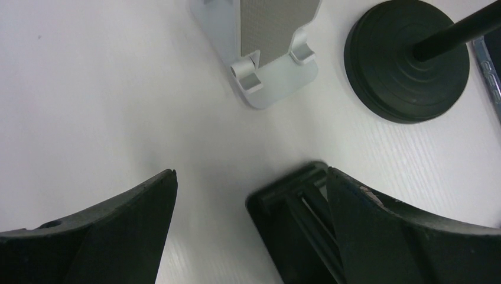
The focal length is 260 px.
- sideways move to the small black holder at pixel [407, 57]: Right: 13.2 centimetres.
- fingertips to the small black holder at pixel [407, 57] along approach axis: 10.9 centimetres.
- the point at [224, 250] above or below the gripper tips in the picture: Below.
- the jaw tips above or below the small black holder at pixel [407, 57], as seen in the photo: Below.
